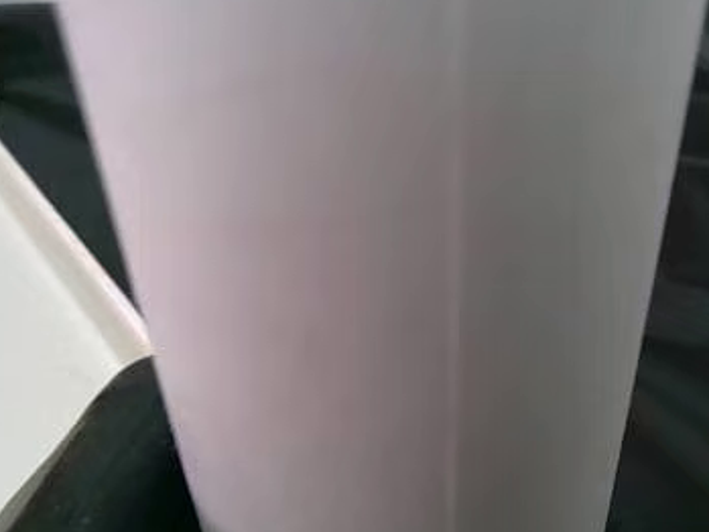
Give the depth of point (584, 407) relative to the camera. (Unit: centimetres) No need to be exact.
6
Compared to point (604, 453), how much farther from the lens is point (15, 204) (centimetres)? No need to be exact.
26
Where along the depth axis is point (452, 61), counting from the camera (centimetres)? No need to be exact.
4
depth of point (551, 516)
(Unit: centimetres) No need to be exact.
6
